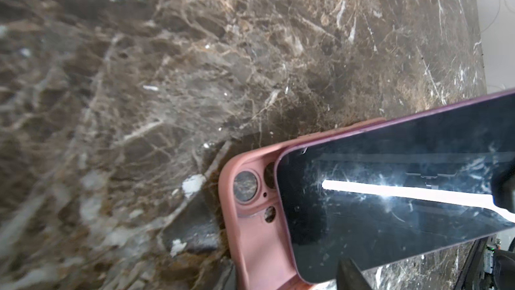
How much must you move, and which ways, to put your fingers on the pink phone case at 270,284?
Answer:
left 0.7cm; down 1.8cm; forward 0.8cm
